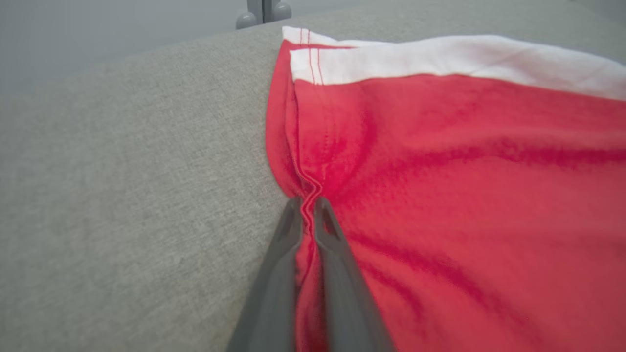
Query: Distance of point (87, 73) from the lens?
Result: 12.8 centimetres
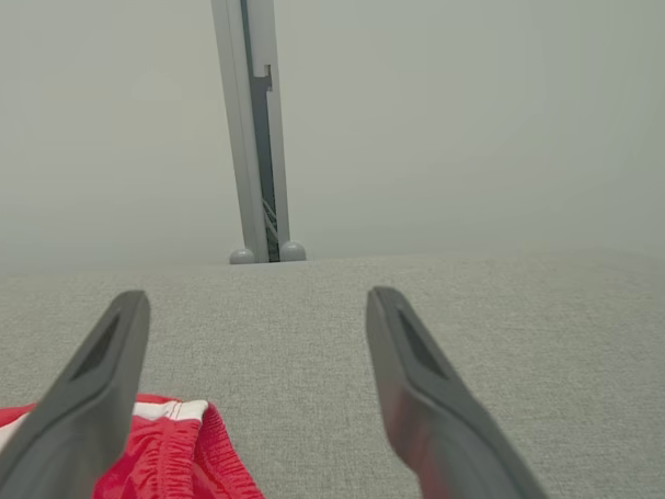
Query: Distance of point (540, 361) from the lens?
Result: 37.3 centimetres
